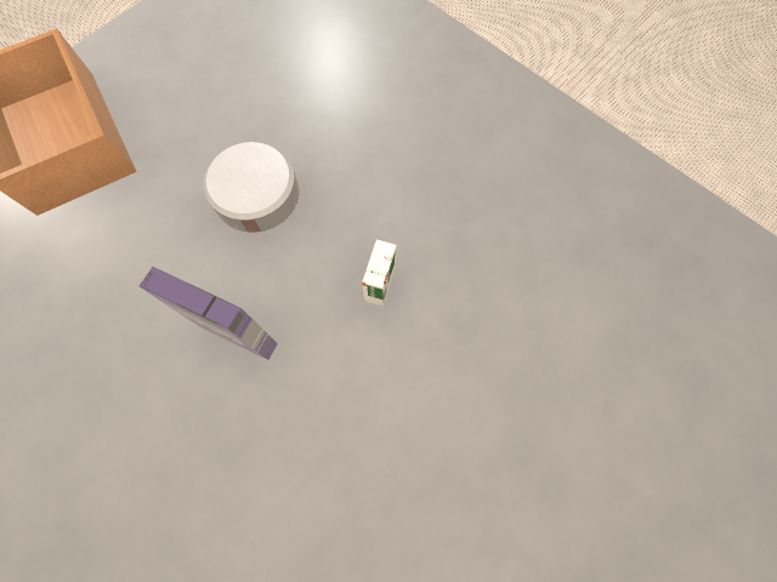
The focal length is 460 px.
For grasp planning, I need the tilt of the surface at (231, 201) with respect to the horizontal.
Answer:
0 deg
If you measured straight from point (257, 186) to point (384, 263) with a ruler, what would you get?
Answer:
145 mm
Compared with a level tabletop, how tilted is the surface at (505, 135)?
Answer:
0 deg
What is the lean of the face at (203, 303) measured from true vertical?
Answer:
90 deg
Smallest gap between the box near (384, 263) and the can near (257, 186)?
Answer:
98 mm
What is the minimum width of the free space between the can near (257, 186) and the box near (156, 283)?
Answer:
82 mm
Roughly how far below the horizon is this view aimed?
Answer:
71 deg
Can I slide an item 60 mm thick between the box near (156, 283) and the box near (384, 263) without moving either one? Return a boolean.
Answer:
true
